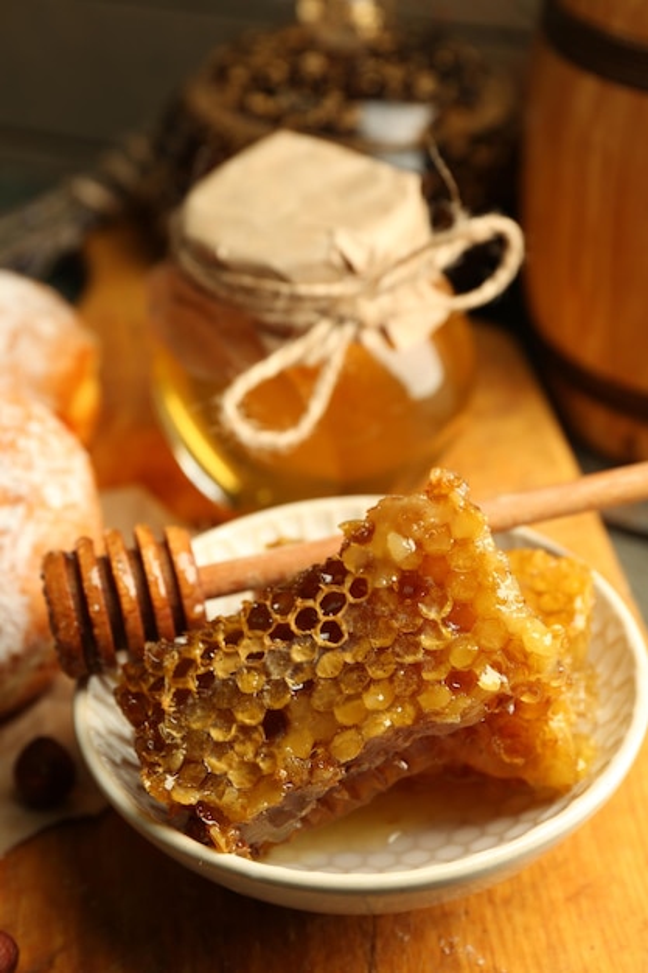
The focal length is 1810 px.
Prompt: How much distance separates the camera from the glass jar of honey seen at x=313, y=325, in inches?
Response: 16.4 inches

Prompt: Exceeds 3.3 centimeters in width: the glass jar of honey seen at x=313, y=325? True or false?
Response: True

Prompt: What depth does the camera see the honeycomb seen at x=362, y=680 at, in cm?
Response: 33.7 centimeters

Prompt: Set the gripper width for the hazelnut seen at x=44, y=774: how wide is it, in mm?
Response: 13 millimeters

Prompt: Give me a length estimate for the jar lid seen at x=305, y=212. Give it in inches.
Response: 2.3 inches

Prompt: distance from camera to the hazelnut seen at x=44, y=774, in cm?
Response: 38.0 centimeters

